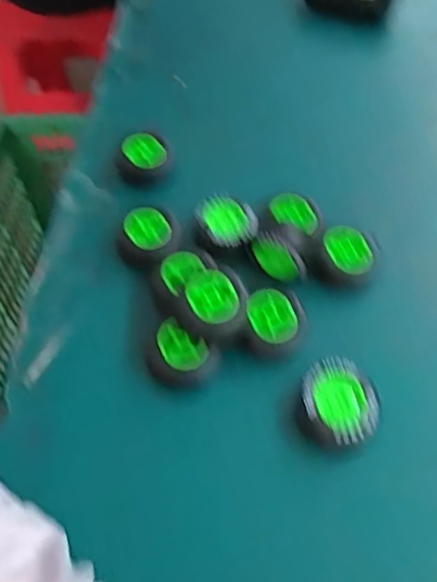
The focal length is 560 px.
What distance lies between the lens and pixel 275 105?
2.116 feet

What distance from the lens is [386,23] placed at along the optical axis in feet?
1.985

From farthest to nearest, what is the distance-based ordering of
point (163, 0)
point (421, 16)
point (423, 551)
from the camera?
point (163, 0), point (421, 16), point (423, 551)

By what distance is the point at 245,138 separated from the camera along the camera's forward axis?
0.652 metres

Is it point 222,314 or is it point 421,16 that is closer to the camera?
point 222,314

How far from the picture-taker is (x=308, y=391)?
1.159 feet

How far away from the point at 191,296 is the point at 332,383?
10.3cm

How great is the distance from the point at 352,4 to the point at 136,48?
25.3cm

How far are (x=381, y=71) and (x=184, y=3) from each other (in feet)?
0.874

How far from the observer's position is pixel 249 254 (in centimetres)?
41.8

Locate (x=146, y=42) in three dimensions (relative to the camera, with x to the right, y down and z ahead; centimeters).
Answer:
(-8.6, -29.6, 64.2)

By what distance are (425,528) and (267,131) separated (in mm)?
449

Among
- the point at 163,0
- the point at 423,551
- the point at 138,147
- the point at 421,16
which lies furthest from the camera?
the point at 163,0

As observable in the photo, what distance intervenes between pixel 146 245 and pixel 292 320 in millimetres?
123

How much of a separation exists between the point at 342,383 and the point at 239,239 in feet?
0.423

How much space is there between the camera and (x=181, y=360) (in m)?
0.369

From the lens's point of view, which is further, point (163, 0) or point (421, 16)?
point (163, 0)

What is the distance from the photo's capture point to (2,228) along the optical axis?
97.6 cm

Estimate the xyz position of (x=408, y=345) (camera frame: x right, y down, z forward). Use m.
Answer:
(0.154, 0.043, 0.462)

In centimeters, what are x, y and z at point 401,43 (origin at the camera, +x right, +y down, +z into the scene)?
(20.7, -27.9, 60.4)

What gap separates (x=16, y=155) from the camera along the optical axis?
0.971m

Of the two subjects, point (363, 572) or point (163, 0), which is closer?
point (363, 572)

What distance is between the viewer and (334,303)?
0.503 meters
